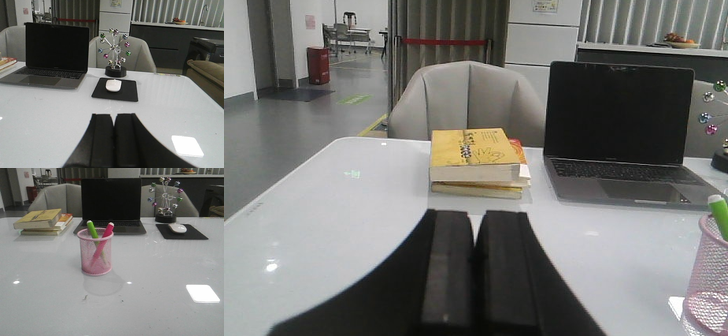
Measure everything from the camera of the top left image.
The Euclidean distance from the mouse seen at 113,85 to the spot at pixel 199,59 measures 150.1 cm.
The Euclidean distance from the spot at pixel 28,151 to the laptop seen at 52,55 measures 54.2 cm.
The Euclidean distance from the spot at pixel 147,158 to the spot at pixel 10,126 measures 44.0 cm.
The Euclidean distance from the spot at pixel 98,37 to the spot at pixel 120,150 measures 102.6 cm.
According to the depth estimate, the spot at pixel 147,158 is 7.2 cm from the camera.
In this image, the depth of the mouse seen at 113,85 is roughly 63.5 cm.
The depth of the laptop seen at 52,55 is 81.5 cm.
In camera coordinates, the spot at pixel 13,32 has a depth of 115.4 cm.
